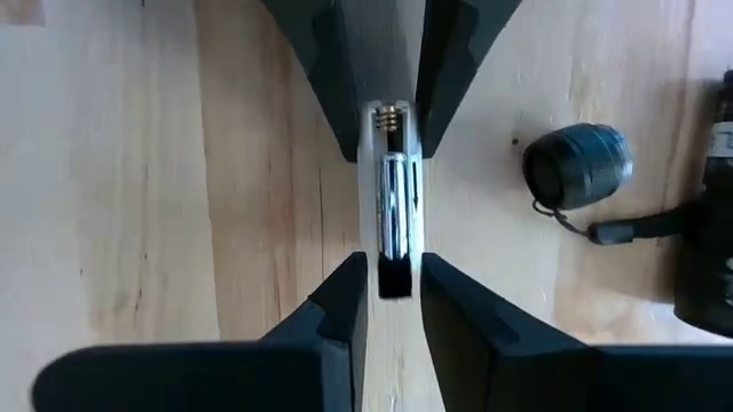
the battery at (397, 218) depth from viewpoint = 11.1 cm.
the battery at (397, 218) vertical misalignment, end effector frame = Up 1.4 cm.
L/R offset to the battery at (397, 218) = Left 0.1 cm.
